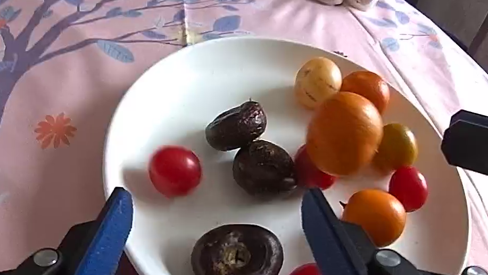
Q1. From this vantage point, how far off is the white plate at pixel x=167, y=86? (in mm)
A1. Estimated at 232 mm.

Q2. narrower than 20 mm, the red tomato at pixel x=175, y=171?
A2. Nope.

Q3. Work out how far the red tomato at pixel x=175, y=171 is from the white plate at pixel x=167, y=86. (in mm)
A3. Around 76 mm, point to point.

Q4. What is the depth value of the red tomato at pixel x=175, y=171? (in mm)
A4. Roughly 176 mm.

